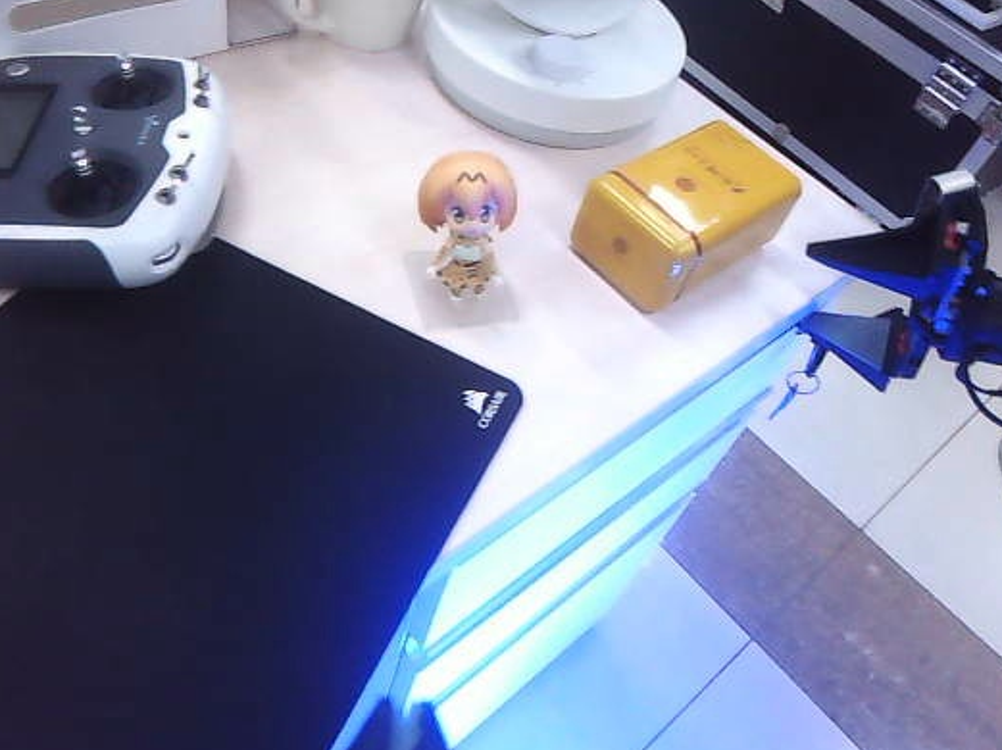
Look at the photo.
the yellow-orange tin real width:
8.8 cm
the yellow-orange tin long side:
14.8 cm
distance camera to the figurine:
47.3 cm
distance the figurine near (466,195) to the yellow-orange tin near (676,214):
14.5 cm
